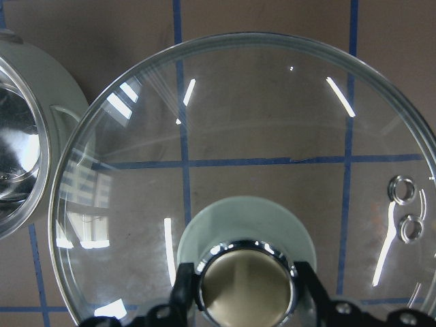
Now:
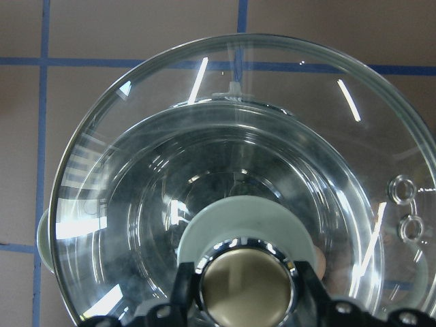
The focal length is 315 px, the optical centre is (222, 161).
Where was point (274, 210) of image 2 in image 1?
moved
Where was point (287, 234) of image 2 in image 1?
moved
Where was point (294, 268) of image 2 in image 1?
moved
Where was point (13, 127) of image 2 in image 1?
out of view
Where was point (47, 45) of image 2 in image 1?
out of view
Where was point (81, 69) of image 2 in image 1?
out of view
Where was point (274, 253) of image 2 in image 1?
moved
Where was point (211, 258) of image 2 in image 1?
moved
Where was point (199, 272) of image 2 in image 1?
moved
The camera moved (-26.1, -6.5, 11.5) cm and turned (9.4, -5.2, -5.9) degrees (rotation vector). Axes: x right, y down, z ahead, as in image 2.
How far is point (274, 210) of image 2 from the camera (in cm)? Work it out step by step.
Match in image 1: it moved, so can't triangulate
Depth ≈ 17.0 cm
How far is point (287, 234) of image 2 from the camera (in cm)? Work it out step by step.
Match in image 1: it moved, so can't triangulate
Depth ≈ 16.8 cm
